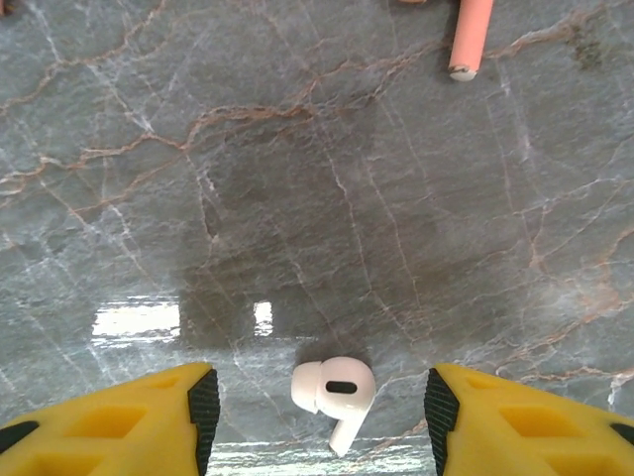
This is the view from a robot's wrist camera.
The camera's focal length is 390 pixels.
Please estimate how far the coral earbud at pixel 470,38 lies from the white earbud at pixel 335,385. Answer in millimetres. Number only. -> 84
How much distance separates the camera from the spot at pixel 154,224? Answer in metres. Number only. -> 0.096
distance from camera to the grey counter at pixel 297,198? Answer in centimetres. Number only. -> 9.5
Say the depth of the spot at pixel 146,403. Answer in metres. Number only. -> 0.070
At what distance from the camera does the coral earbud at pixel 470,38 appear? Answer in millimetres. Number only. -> 79
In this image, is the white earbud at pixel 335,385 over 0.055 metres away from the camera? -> Yes.
